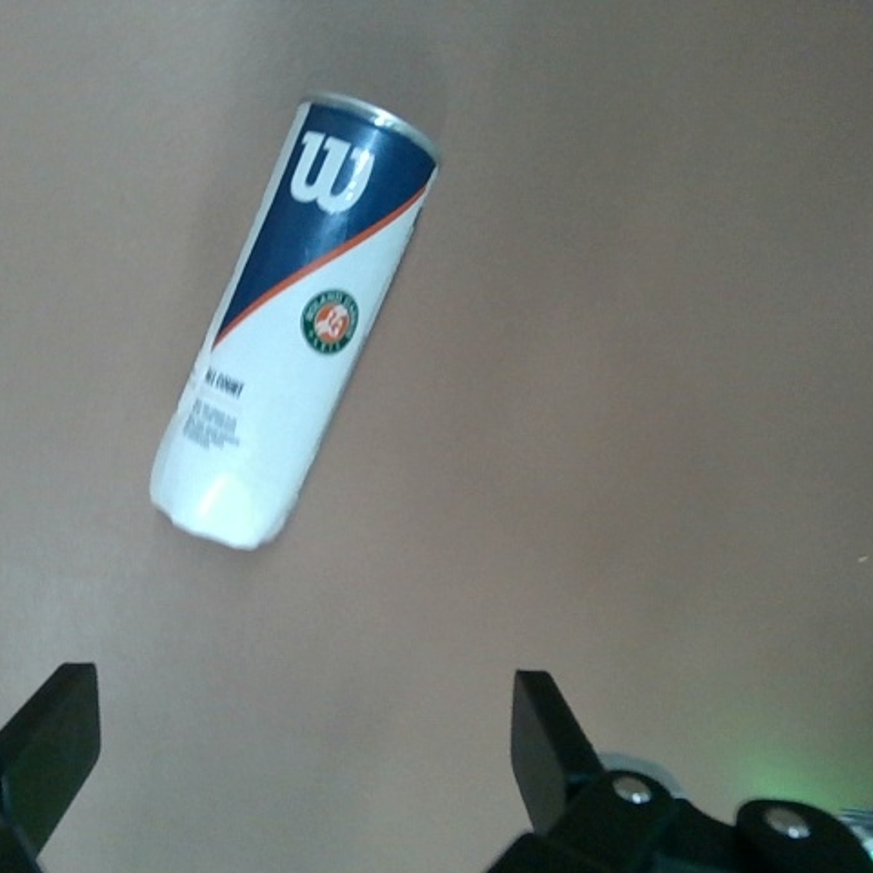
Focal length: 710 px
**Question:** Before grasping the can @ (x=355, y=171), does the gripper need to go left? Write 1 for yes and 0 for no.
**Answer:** 0

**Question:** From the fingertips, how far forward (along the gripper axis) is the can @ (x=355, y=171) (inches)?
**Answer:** About 6.6 inches, forward only.

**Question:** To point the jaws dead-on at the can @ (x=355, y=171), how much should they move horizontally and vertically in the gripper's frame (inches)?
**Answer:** Move the gripper 0.5 inches right and 6.7 inches up.

